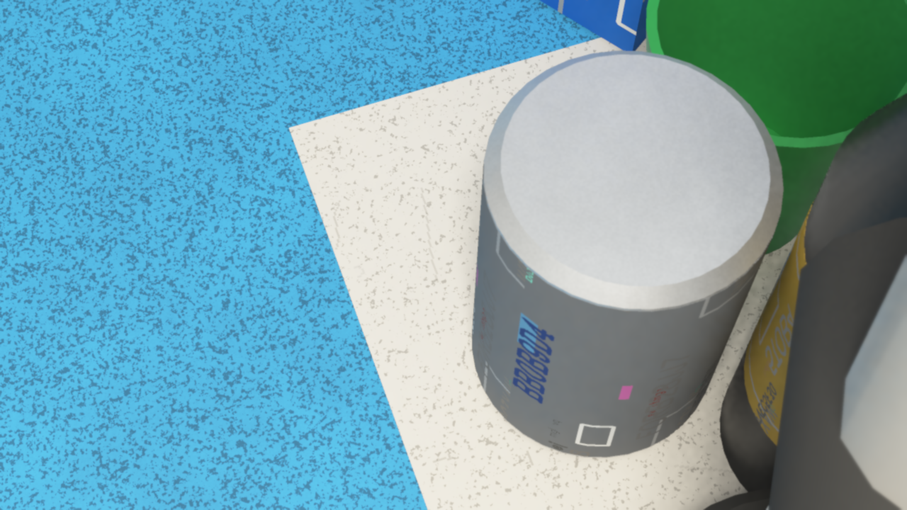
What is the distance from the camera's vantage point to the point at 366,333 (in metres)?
0.47

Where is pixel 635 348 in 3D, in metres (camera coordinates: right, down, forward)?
(0.045, 0.023, 0.380)

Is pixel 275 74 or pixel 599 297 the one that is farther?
pixel 275 74

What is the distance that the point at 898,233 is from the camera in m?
0.27

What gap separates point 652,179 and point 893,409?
14.7cm

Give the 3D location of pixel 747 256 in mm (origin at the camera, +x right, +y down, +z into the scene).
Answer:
(70, 0, 365)

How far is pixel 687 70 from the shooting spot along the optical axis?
387 millimetres

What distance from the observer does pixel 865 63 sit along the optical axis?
0.45 m

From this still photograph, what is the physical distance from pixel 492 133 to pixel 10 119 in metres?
0.20

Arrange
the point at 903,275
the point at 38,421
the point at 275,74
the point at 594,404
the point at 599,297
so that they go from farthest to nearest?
the point at 275,74
the point at 38,421
the point at 594,404
the point at 599,297
the point at 903,275

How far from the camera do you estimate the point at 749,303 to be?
48.0 centimetres

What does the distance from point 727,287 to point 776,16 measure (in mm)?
135

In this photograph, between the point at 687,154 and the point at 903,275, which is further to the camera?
the point at 687,154

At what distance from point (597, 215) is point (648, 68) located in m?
0.04

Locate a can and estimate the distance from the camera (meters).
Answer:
(616,247), 0.363 meters

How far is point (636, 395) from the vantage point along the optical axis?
40.9 centimetres

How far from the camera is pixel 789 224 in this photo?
463 millimetres

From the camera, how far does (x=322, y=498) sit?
1.472 ft
